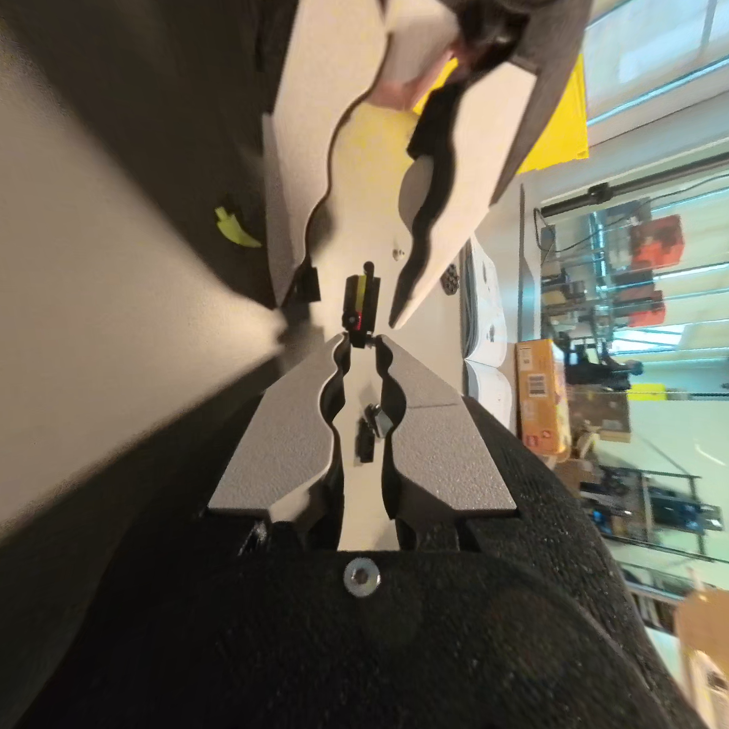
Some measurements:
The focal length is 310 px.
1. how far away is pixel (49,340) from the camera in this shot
0.08m
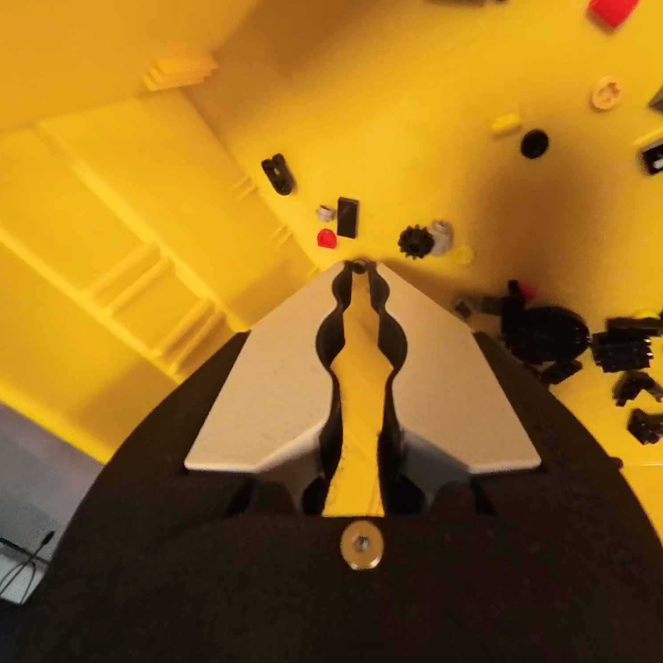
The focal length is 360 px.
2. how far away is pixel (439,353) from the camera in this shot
0.09m
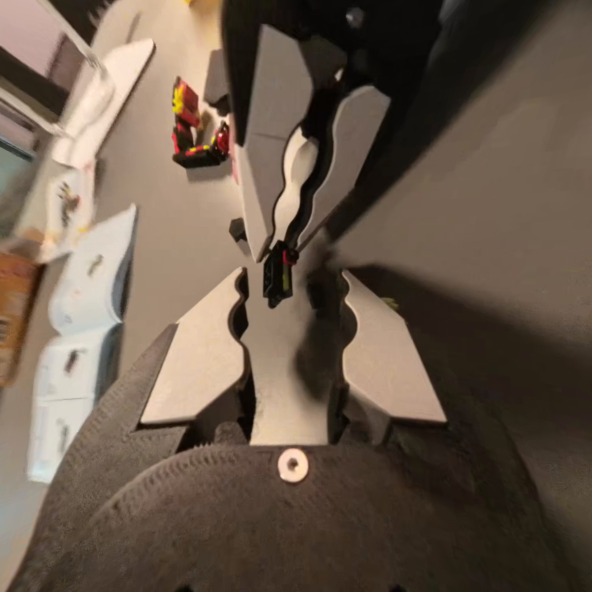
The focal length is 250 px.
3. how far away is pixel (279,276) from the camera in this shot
0.14m
